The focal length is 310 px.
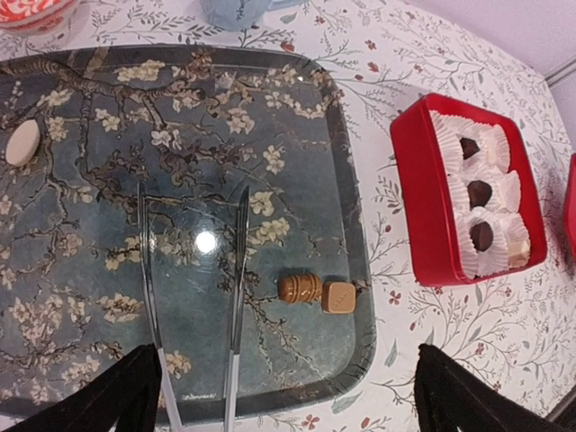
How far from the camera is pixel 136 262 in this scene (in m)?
0.20

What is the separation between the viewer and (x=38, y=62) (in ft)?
0.66

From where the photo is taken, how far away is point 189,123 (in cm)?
23.7

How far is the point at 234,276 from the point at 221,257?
0.02m

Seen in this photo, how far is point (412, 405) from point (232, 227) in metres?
0.24

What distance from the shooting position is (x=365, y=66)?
12.66 inches

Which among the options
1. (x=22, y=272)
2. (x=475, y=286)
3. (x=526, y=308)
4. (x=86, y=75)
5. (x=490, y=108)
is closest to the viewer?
(x=22, y=272)

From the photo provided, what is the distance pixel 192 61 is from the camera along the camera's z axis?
0.25 meters

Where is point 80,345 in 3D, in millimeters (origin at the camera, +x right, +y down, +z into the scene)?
(-147, 96, 173)

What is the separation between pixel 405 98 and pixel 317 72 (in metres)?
0.12

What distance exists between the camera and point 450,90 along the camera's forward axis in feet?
1.20

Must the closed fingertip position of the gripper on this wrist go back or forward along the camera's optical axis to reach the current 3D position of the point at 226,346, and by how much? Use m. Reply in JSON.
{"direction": "forward", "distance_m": 0.112}

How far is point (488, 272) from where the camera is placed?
0.902 ft

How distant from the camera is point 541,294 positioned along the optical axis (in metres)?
0.34

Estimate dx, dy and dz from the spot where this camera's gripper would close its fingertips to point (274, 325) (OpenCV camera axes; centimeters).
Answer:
(-0.9, 3.3, 12.5)

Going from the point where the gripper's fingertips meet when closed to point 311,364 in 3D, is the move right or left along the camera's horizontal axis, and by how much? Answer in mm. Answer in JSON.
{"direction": "right", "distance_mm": 21}

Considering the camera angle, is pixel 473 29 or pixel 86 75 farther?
pixel 473 29

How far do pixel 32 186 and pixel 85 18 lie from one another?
7.70 inches

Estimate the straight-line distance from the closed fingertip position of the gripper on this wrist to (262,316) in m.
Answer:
0.13

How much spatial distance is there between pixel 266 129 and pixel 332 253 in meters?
0.12

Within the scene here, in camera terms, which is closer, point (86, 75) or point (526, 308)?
point (86, 75)

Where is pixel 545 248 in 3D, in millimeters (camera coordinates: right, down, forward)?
(310, 44, 272)

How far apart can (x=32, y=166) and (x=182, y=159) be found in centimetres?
12.9

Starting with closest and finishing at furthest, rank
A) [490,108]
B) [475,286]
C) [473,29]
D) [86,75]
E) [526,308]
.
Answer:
[86,75] → [475,286] → [526,308] → [490,108] → [473,29]

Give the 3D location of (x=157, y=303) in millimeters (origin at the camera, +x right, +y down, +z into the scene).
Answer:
(-90, 65, 198)

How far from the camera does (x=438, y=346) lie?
0.26m

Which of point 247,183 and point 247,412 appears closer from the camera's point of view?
point 247,412
